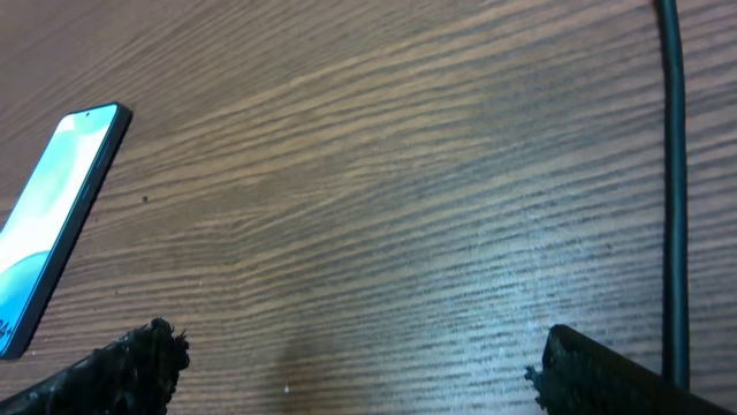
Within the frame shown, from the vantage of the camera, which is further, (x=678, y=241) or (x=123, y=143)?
(x=123, y=143)

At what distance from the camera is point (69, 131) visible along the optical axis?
258mm

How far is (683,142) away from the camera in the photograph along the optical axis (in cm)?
10.4

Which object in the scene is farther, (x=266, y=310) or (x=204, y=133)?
(x=204, y=133)

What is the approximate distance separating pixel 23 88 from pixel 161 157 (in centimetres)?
27.5

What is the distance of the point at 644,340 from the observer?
0.092 meters

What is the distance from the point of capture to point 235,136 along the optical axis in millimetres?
192

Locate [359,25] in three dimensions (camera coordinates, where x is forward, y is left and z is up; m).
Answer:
(0.185, 0.003, 0.089)

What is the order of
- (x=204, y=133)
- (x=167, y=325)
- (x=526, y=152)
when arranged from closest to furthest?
(x=167, y=325), (x=526, y=152), (x=204, y=133)

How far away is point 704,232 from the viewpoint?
0.312ft

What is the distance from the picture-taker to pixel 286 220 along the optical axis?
15.6 centimetres

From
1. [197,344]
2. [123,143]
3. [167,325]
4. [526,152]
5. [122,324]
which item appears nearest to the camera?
[167,325]

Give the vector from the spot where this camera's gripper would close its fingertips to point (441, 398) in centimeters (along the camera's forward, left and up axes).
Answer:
(1.1, -2.2, -2.0)

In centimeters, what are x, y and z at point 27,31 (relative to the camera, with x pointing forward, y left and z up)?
(43.2, 39.4, 20.3)

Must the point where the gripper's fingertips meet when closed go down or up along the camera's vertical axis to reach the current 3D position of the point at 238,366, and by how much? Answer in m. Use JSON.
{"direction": "down", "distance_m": 0.025}

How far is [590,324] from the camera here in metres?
0.098

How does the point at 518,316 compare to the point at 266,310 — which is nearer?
the point at 518,316

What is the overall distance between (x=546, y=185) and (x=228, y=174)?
0.462 ft

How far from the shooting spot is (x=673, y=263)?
9.5cm

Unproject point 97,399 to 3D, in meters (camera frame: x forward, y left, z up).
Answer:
(0.066, 0.048, -0.034)

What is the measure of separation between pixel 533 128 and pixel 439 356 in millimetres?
81

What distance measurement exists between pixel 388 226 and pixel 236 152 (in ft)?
0.314

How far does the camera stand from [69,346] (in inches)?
7.17

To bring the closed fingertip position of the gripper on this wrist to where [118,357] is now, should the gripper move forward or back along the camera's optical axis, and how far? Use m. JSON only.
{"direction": "back", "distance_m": 0.024}

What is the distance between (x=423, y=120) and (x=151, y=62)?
22.5cm

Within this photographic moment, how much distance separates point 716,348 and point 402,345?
0.252ft

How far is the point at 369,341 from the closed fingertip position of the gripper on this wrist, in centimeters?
2.8
